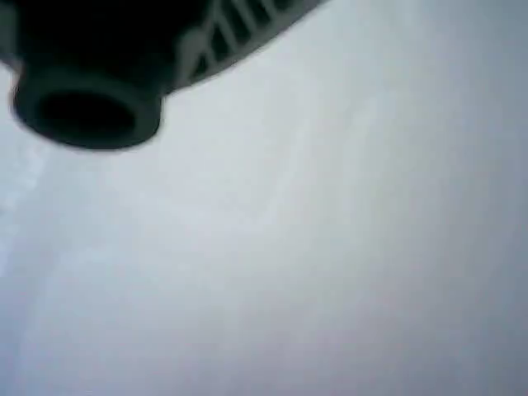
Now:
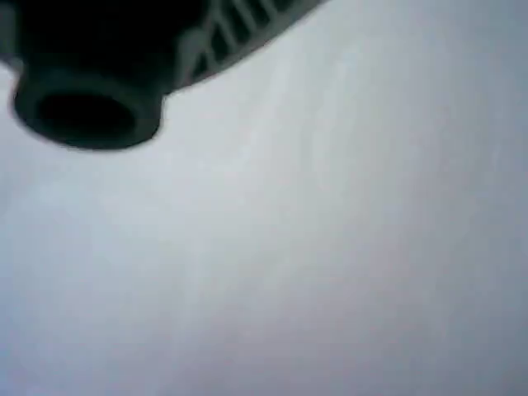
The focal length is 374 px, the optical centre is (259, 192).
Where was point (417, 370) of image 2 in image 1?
[399, 331]
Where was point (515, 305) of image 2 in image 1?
[493, 267]
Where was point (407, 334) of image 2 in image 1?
[389, 297]
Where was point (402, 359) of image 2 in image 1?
[384, 321]
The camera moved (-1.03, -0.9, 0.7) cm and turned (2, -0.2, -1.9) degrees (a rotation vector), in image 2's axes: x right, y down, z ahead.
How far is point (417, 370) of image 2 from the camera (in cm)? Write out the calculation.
Match in image 1: (399, 331)
Lens distortion: small
With the camera's turn undone = (399, 331) rotated by (-2, 0.2, 1.9) degrees = (397, 351)
Disparity in x = 397 − 417 = -20 px
Pixels from centre = 397 − 259 = 138 px
Depth = (focal length × move right − pixels from centre × move ahead) ÷ disparity = (374 × (-1.03) − 138 × 0.7) ÷ (-20) = (-385.22 − 96.6) ÷ (-20) = -481.82 ÷ (-20) = 24.1 cm
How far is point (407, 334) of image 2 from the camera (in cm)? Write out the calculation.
Match in image 1: (389, 297)
Lens distortion: small
With the camera's turn undone = (389, 297) rotated by (-2, 0.2, 1.9) degrees = (388, 316)
Disparity in x = 388 − 407 = -19 px
Pixels from centre = 388 − 259 = 129 px
Depth = (focal length × move right − pixels from centre × move ahead) ÷ disparity = (374 × (-1.03) − 129 × 0.7) ÷ (-19) = (-385.22 − 90.3) ÷ (-19) = -475.52 ÷ (-19) = 25.0 cm
